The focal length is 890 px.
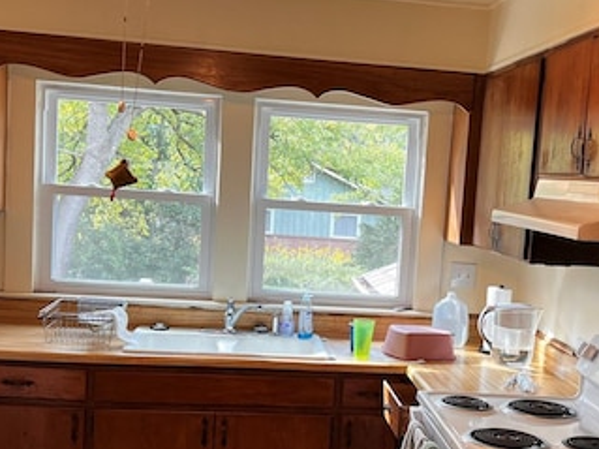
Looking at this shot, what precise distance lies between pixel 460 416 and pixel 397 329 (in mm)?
1029

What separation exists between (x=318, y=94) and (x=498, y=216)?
1.23 meters

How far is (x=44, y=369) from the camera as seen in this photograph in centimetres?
336

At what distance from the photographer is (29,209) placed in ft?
12.9

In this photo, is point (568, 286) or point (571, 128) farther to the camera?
point (568, 286)

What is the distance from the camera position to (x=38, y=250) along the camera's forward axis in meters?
3.98

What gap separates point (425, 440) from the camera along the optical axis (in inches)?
99.5

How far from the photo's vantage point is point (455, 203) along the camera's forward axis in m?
3.94

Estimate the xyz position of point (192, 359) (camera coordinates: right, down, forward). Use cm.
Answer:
(-40, 51, 336)

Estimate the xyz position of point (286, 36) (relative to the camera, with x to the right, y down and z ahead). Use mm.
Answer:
(-51, -784, 3828)

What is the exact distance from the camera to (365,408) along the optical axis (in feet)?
11.2

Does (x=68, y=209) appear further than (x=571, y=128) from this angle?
Yes

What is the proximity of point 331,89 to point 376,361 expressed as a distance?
1197 mm

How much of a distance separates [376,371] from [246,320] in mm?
793

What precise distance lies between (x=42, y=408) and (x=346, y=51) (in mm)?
1908

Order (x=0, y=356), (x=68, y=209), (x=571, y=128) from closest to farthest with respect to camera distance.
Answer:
(x=571, y=128), (x=0, y=356), (x=68, y=209)

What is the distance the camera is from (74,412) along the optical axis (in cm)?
337

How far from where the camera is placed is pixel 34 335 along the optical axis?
12.0ft

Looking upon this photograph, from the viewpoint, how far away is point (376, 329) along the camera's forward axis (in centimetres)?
398

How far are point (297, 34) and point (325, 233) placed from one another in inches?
34.9

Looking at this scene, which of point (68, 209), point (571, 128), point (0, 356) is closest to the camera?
point (571, 128)

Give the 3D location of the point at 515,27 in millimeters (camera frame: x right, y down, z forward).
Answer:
(856, -776, 3547)
